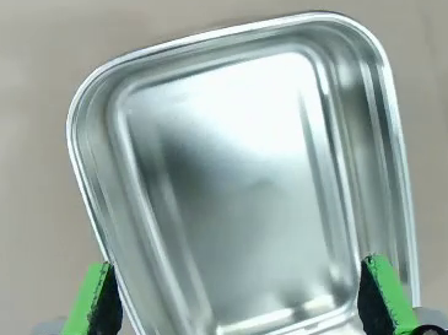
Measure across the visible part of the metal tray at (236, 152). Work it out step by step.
Real size ≈ 17.1 cm
Opposite edges: (102, 247), (409, 190)
Size in the image = √((409 - 102)² + (247 - 190)²) = 312 px
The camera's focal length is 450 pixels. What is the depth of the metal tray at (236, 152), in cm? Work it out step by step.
Depth = focal length · real size / size in the image = 450 · 17.1 / 312 = 24.7 cm
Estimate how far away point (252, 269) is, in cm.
24.1
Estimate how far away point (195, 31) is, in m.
0.208
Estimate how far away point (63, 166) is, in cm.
20.9
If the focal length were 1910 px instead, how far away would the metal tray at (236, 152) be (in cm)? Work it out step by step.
Depth = focal length · real size / size in the image = 1910 · 17.1 / 312 = 104.7 cm
